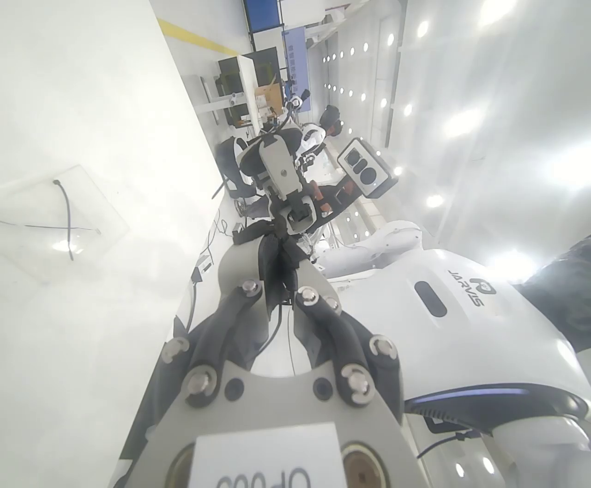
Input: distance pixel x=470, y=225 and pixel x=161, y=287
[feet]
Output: They're about 17.1 feet apart.
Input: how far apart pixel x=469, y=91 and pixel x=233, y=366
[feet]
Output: About 17.6 feet apart.
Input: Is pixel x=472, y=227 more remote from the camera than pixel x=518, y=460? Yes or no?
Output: yes
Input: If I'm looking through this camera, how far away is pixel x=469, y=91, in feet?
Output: 11.5 feet or so.
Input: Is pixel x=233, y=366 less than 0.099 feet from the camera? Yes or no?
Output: no
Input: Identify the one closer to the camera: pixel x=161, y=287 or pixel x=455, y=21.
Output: Pixel x=161, y=287 sits closer.
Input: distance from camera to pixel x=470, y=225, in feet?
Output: 12.9 feet from the camera.
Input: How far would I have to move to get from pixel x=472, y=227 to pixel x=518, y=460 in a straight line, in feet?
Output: That's roughly 16.2 feet.
